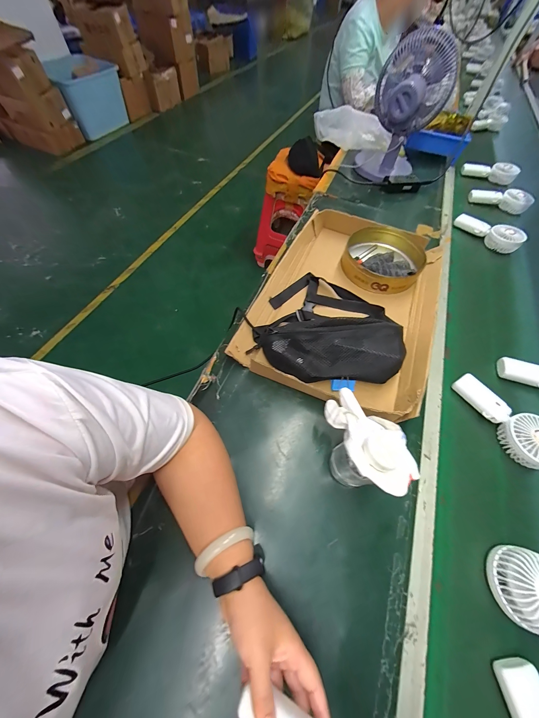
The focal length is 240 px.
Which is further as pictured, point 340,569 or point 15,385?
point 340,569

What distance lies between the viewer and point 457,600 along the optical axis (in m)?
0.336

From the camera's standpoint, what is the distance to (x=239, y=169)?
80.64 inches

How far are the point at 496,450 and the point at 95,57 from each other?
9.742 feet

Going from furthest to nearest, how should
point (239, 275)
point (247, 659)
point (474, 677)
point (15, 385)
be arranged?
point (239, 275), point (474, 677), point (247, 659), point (15, 385)

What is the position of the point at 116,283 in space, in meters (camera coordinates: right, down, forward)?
(-0.881, -0.435, 1.408)

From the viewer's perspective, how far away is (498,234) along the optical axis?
2.254 feet

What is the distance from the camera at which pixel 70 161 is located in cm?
171.7

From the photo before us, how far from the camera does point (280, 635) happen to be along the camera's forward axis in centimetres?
25.4

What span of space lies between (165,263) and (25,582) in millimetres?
1626

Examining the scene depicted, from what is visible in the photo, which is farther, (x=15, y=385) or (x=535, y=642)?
(x=535, y=642)

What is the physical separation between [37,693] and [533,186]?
5.390 feet

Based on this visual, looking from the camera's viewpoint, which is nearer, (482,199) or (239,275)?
(482,199)

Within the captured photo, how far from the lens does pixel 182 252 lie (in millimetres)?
1603

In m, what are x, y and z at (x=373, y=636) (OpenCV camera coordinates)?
(0.128, 0.343, 0.301)

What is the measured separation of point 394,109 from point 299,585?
108.8cm

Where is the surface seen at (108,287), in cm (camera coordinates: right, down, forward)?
(-91.8, -41.0, 139.4)

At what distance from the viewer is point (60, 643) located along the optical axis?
181 millimetres

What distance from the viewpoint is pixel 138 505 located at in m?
0.357

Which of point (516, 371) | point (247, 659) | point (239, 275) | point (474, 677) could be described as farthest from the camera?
point (239, 275)

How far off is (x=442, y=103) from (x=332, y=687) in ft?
4.345

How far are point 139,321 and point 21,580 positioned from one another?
1.325m

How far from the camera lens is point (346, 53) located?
3.462ft
